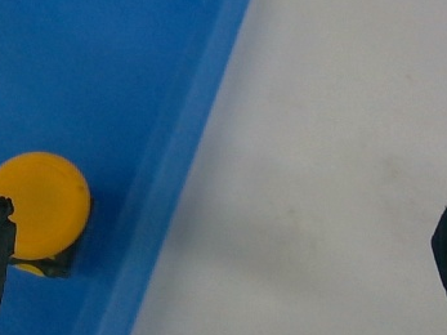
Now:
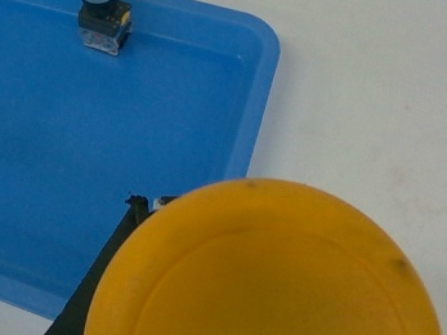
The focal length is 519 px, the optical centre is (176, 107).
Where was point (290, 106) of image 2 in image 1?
[259, 63]
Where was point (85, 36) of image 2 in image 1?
out of view
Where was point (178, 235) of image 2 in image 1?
moved
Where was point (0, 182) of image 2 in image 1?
out of view
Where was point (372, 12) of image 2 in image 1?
out of view
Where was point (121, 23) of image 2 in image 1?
out of view
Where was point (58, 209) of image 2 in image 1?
out of view
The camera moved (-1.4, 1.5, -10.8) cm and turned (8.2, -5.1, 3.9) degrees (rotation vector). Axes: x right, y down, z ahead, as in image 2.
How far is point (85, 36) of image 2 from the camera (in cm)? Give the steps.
Same point in image 1: out of view, so can't triangulate
Depth by eye ≈ 42.2 cm
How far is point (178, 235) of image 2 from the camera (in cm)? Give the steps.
Same point in image 1: it moved, so can't triangulate
Depth by eye ≈ 6.8 cm
